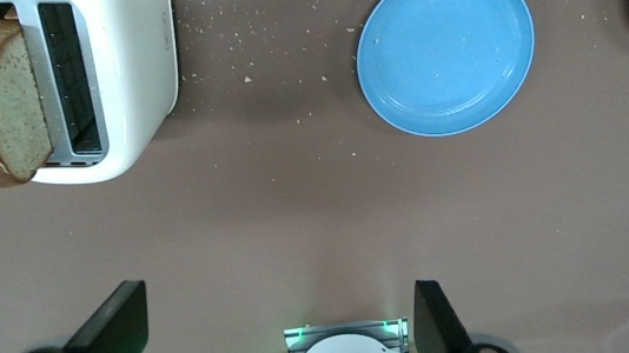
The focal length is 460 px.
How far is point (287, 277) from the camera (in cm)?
66.5
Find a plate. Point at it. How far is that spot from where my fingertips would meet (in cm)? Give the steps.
Where the fingertips would meet: at (282, 290), depth ~ 16.4 cm
Plate: at (447, 42), depth ~ 51.7 cm
Ahead = object depth - fingertip depth = 51.7 - 16.4 = 35.3 cm
Right of the fingertips ~ 16.4 cm
Down from the fingertips ~ -14.7 cm
Total distance = sqrt(ahead**2 + right**2 + down**2) = sqrt(35.3**2 + 16.4**2 + (-14.7)**2) = 41.6 cm
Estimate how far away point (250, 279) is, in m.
0.666
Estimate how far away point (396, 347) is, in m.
0.740
